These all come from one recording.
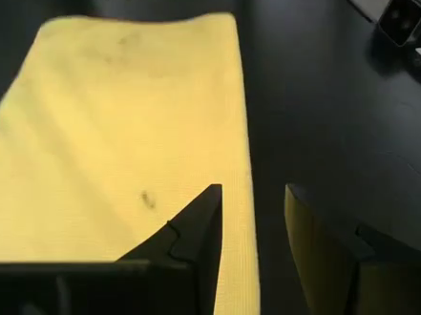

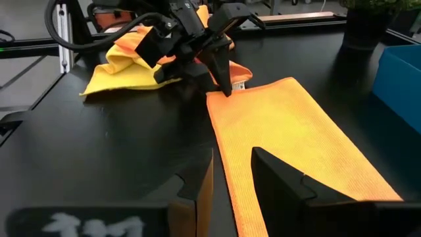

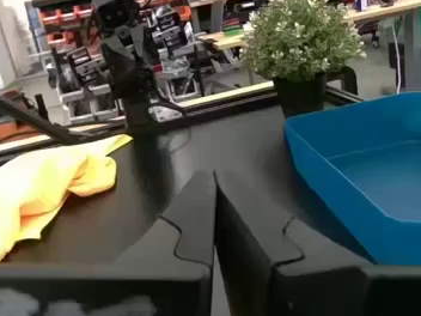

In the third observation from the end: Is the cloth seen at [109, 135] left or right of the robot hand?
left

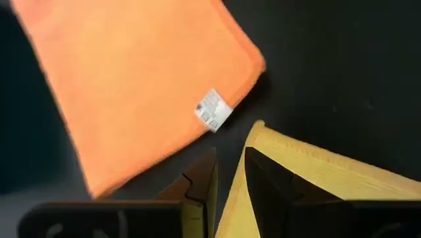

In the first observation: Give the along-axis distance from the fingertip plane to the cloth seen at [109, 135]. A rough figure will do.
about 14cm

